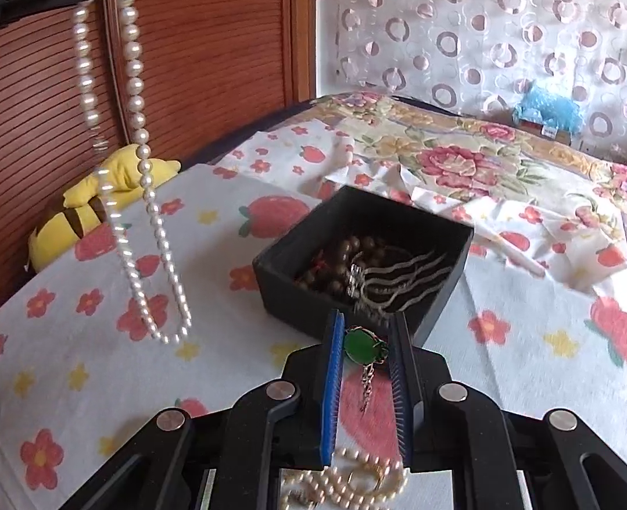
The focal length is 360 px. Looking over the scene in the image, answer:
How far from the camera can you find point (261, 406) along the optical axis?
0.247 ft

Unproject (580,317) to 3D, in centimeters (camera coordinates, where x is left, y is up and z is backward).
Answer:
(-23.5, -6.1, -25.1)

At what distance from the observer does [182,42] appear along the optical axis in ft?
2.809

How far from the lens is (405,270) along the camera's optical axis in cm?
30.2

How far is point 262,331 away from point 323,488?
13.4cm

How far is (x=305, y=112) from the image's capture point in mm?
1237

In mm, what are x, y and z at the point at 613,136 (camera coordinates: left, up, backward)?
(-1585, 625, -1333)

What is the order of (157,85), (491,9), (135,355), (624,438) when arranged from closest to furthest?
(624,438) → (135,355) → (157,85) → (491,9)

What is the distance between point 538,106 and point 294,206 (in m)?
1.800

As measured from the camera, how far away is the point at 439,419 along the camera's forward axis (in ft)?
0.237

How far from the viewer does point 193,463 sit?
0.228 ft

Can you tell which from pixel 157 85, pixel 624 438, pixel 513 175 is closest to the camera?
pixel 624 438

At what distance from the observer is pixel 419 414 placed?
0.073 metres

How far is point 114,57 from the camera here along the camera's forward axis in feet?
2.304

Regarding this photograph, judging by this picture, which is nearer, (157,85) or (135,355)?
(135,355)

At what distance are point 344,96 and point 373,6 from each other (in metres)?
0.900

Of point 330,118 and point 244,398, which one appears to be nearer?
point 244,398

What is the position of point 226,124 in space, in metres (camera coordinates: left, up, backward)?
(0.308, 0.437, -1.142)

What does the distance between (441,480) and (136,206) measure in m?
0.459

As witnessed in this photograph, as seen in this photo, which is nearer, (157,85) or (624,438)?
(624,438)

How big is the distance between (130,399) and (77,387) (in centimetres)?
6.0

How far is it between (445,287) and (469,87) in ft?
6.385

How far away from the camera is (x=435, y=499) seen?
17.2cm
